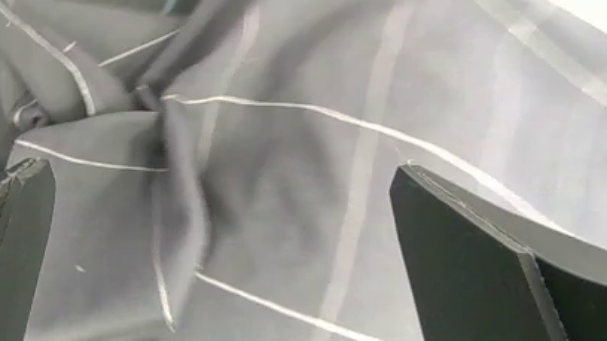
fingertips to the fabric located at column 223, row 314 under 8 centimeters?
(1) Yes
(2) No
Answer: 2
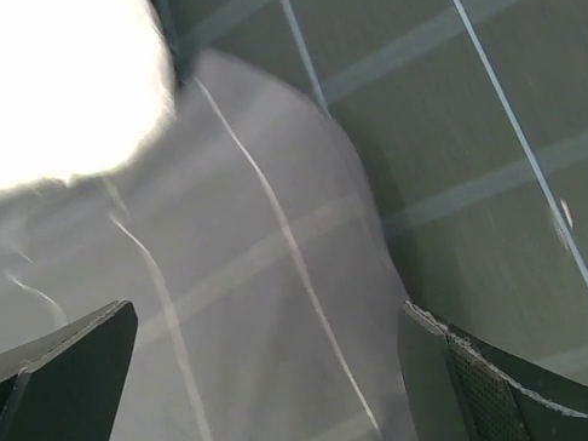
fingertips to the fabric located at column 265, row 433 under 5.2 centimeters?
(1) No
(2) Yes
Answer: 1
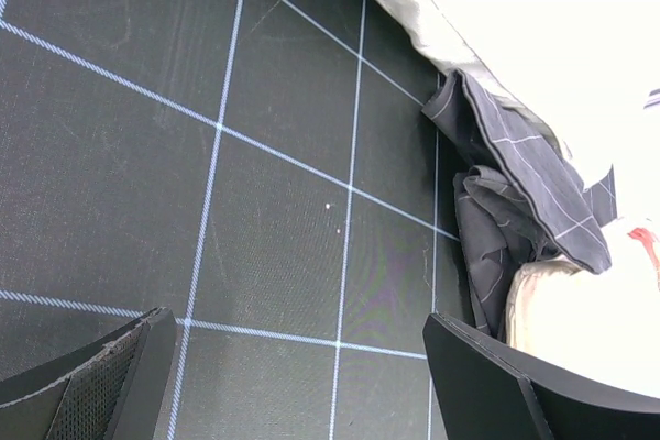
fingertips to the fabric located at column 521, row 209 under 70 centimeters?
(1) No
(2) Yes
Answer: 2
